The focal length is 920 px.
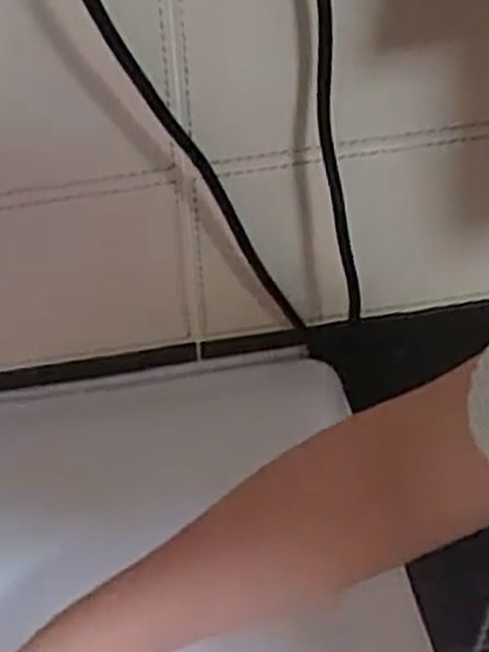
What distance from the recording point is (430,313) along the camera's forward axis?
68.5 centimetres

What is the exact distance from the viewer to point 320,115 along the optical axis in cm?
54.4

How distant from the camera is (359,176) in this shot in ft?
1.91

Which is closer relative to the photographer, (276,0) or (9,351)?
(276,0)

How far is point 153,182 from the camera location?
1.807 feet

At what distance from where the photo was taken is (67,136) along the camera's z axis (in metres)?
0.52

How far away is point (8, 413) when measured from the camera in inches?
26.05

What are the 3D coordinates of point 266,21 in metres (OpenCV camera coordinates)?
(0.012, -0.166, 0.496)

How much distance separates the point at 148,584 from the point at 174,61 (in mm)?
281

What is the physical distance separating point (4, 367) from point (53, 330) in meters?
0.05

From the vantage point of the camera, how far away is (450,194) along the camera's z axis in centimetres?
60.8

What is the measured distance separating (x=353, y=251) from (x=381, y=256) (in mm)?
21

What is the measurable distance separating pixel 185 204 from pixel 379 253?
0.479 feet

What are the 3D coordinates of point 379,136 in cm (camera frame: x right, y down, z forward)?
(8.1, -11.5, 56.3)

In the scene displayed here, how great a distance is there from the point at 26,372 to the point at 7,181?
178 millimetres

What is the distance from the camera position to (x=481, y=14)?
1.711 feet

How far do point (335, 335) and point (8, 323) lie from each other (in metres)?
0.24

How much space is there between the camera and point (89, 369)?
0.67 metres

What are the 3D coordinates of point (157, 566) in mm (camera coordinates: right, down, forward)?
(-45, 123, 474)
